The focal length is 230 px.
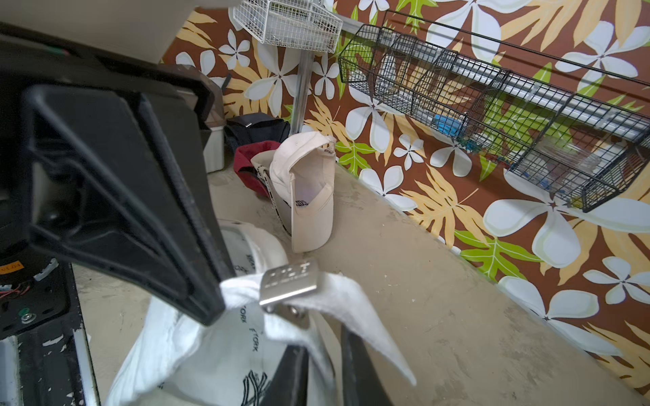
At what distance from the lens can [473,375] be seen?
0.41 m

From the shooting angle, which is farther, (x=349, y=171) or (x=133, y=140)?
(x=349, y=171)

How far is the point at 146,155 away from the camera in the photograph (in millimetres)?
78

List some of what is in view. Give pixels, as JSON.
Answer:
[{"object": "cap", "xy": [211, 351]}]

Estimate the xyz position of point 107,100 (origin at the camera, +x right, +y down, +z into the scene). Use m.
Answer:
(-0.070, -0.031, 0.074)

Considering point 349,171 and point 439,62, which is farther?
point 349,171

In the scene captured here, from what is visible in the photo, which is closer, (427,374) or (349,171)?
(427,374)

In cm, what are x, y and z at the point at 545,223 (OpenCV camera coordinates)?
(49.8, 4.4, 51.1)

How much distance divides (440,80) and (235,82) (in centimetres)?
60.0

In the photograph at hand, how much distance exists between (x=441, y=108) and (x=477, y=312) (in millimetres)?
459

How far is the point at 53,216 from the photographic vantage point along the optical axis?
81 mm

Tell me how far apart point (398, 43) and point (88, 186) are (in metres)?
0.69

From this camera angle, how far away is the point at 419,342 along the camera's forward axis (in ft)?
1.39

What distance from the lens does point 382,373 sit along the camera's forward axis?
372 mm

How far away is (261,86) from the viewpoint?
799 mm

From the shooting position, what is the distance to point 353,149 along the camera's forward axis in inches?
32.64

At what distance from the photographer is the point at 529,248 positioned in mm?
544

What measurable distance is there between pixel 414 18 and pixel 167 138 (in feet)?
2.27
